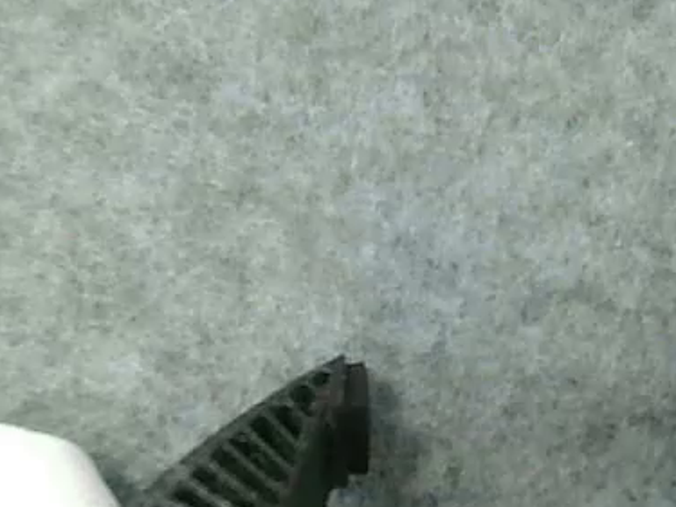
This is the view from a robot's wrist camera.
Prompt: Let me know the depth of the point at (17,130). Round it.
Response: It's roughly 14 centimetres from the lens.

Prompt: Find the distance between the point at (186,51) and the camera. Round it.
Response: 13 centimetres or so.

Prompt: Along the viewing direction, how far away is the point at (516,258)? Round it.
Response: About 12 centimetres from the camera.

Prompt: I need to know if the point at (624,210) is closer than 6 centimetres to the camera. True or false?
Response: false

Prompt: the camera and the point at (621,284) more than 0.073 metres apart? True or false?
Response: true

